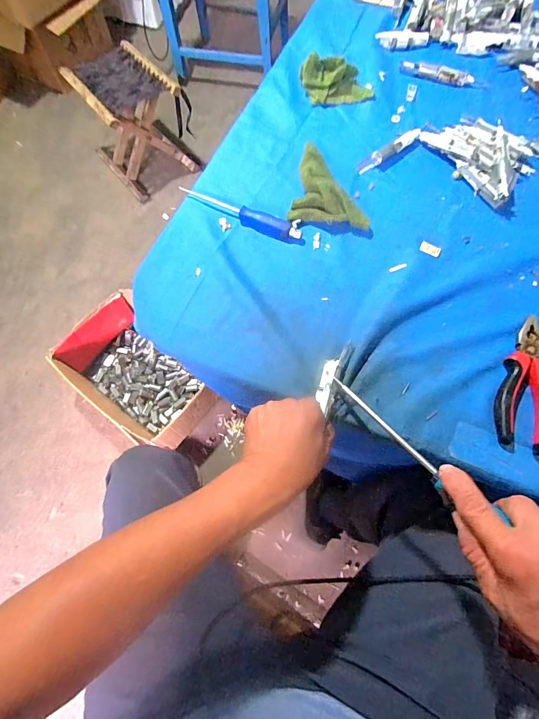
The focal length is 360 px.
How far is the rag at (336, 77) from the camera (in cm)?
58.1
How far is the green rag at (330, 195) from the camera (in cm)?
50.3
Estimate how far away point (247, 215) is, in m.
0.48
